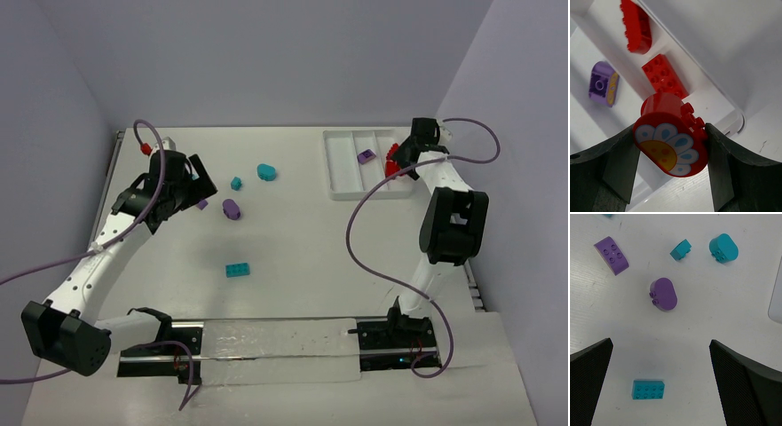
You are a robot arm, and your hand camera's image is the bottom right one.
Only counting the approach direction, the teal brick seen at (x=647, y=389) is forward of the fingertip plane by 3.2 cm.
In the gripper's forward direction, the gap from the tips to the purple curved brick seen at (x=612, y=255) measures 19.4 cm.
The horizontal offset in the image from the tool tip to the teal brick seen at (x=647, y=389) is 3.2 cm to the left.
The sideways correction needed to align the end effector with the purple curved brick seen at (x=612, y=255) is 9.1 cm to the left.
